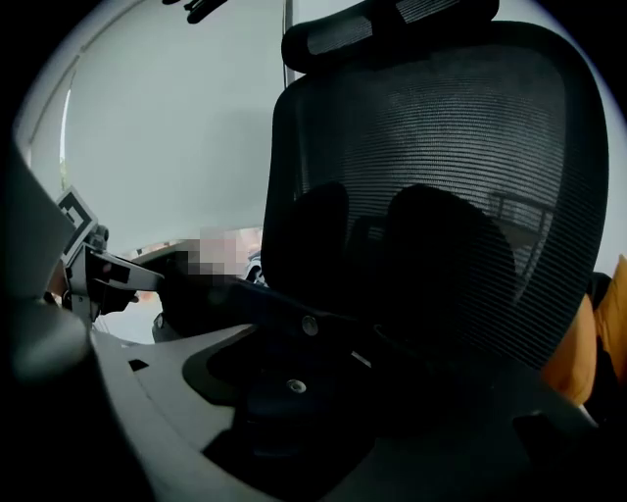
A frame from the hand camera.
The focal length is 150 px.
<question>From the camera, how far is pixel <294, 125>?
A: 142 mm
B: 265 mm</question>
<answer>B</answer>
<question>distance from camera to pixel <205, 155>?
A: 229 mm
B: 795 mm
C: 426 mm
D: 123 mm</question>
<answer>C</answer>
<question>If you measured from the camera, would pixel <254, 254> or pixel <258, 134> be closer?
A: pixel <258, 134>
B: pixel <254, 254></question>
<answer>A</answer>
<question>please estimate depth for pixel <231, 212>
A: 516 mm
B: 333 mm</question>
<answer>A</answer>
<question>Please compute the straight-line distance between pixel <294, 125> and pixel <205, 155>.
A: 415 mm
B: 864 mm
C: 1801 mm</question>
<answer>A</answer>
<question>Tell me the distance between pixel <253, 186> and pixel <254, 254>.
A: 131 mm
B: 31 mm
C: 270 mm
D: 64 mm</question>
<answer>C</answer>
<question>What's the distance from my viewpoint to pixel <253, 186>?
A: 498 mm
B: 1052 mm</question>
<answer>A</answer>
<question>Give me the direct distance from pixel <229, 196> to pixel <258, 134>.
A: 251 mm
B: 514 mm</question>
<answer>A</answer>
